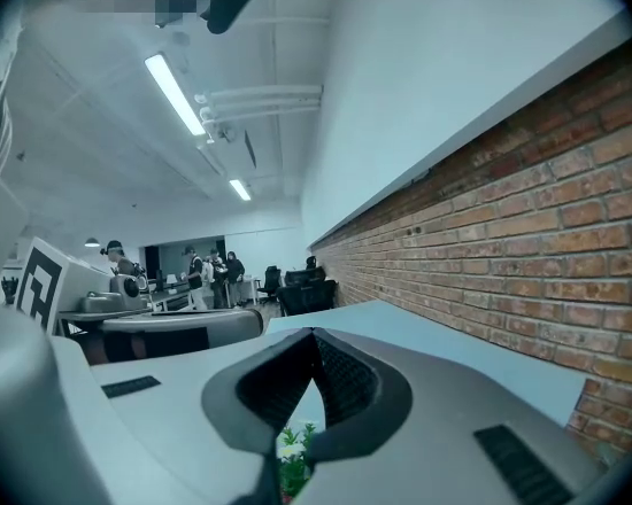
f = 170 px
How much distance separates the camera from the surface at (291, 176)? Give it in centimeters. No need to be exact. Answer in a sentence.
Measured from the camera, the surface at (291, 176) is 378 cm away.
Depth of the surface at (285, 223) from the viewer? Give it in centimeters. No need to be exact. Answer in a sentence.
The surface at (285, 223) appears at a camera distance of 480 cm.
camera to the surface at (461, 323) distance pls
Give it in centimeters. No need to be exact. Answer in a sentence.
From the lens, the surface at (461, 323) is about 54 cm away.
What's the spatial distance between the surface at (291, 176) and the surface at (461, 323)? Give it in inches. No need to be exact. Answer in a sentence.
The distance separating the surface at (291, 176) and the surface at (461, 323) is roughly 158 in.
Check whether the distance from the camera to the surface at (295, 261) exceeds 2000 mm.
Yes
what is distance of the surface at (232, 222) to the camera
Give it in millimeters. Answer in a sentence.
The surface at (232, 222) lies at roughly 4613 mm from the camera.
